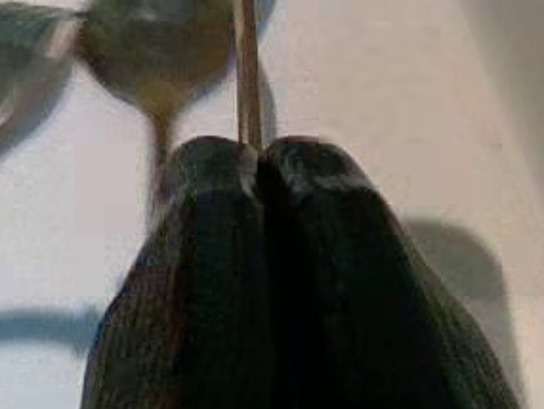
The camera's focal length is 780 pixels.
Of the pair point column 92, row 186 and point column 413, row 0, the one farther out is point column 413, row 0.
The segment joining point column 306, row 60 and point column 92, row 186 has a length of 6.0 cm.
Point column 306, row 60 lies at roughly 18.2 cm from the camera.
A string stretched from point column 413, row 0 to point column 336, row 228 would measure 13.2 cm.
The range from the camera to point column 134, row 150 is 16.1 cm.
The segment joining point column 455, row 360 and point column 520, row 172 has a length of 10.0 cm.
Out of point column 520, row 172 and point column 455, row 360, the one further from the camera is point column 520, row 172.
